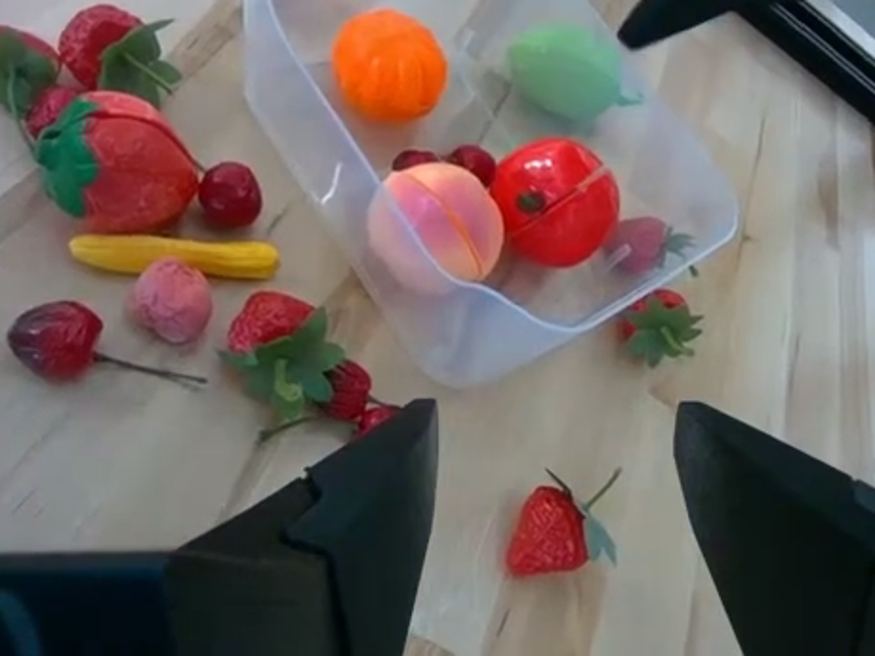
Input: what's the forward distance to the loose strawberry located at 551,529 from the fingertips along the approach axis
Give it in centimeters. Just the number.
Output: 8.6
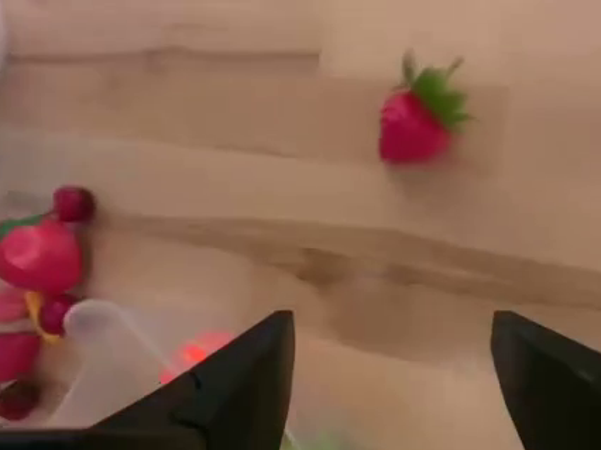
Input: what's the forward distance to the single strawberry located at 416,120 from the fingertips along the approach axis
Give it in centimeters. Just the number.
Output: 11.1
